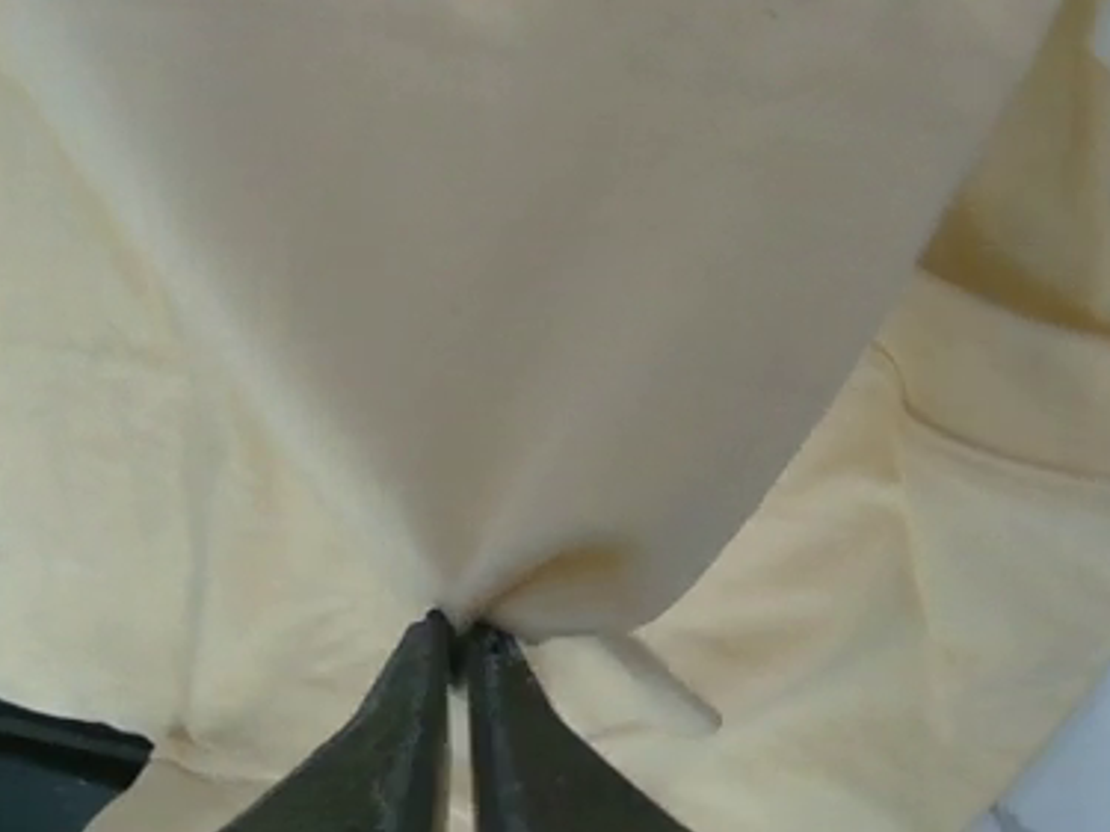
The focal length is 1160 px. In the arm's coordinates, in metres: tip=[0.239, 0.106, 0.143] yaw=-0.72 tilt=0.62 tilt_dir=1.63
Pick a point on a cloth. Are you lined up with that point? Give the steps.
Cloth: at (646, 66)
Where the gripper would land, going straight down: (489, 614)
Gap right in the picture ≈ -0.017 m (as if seen from straight overhead; perspective puts the point's pixel right of the landing spot)
Gap up in the picture ≈ 0.061 m
Picture right, in the arm's axes = (cos(yaw), sin(yaw)) = (cos(-0.72), sin(-0.72)) = (0.752, -0.659)
Picture up, in the arm's axes = (-sin(yaw), cos(yaw)) = (0.659, 0.752)
Move = gap right * picture right + gap up * picture up = -0.017 * (0.752, -0.659) + 0.061 * (0.659, 0.752) = (0.027, 0.057) m
Target = tip + move = (0.239, 0.106) + (0.027, 0.057) = (0.266, 0.163) m
Length of the move = sqrt(0.027^2 + 0.057^2) = 0.063 m
Lined up (within 0.02 m)? 0.063 >= 0.02, so no
